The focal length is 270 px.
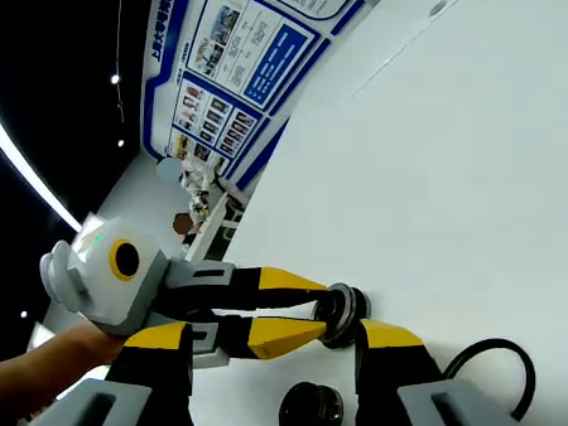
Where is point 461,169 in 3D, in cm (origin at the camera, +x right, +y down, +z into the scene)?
(11.4, -2.6, 14.2)

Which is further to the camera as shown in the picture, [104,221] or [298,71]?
[104,221]

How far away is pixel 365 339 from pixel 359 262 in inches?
4.64

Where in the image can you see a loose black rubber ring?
(492, 372)

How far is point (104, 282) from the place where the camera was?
0.448 ft

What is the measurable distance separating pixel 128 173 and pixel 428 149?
15.822 feet

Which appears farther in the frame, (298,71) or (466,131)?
(298,71)

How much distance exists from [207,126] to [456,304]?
356.3cm

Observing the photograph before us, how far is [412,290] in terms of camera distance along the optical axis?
13.7 centimetres

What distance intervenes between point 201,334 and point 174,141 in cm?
413.6

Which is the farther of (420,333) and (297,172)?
(297,172)

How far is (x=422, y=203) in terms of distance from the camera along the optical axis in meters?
0.165

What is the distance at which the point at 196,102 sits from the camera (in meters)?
2.956

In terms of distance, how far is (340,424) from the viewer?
0.118 metres

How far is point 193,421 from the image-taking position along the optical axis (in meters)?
0.281

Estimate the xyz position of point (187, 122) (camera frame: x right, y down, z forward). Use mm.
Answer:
(-1312, -1223, 3325)

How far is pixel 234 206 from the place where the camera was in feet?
7.524

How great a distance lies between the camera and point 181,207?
422.1 cm

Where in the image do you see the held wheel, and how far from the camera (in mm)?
(343, 310), 155 mm
